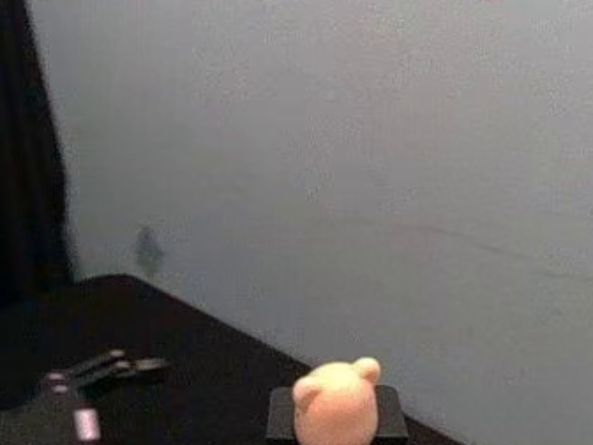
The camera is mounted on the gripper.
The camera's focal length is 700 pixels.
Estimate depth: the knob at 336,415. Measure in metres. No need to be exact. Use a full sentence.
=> From the viewpoint of this photo, the knob at 336,415 is 0.14 metres away.
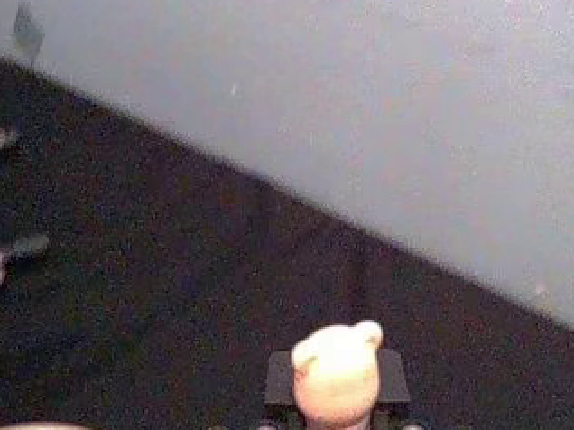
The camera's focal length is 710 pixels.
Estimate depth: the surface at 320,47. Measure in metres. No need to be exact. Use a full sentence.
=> From the viewpoint of this photo, the surface at 320,47 is 0.52 metres away.
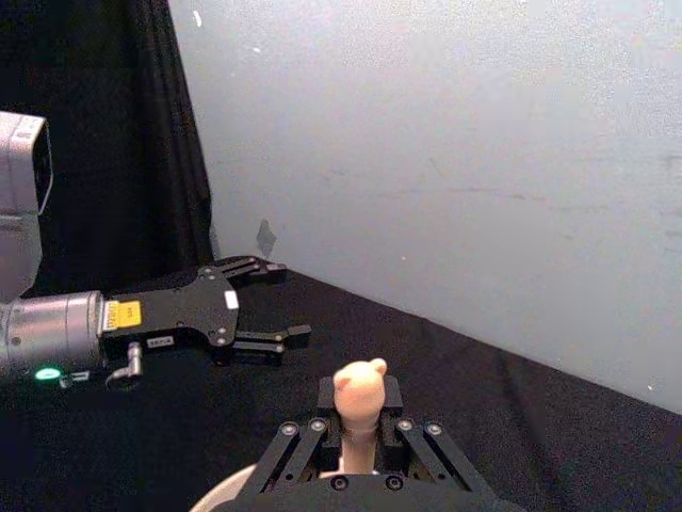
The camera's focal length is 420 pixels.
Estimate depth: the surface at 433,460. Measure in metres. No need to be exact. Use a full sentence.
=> From the viewpoint of this photo, the surface at 433,460 is 0.12 metres away.
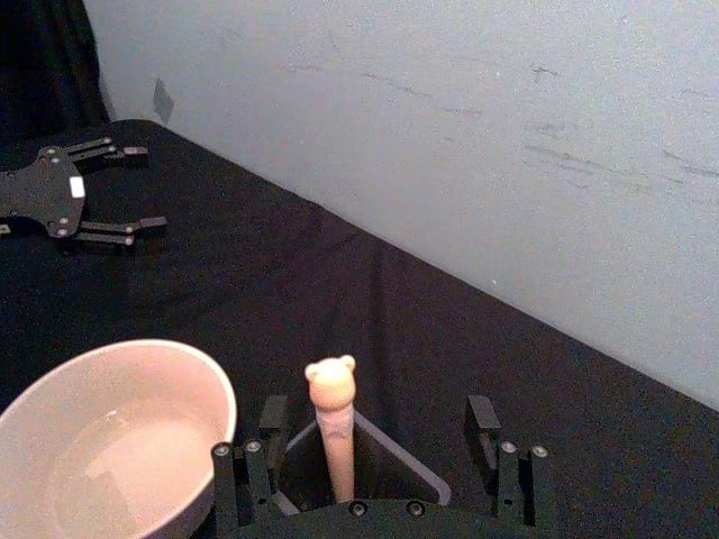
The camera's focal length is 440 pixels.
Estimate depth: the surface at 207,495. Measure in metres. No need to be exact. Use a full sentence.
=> From the viewpoint of this photo, the surface at 207,495 is 0.24 metres away.
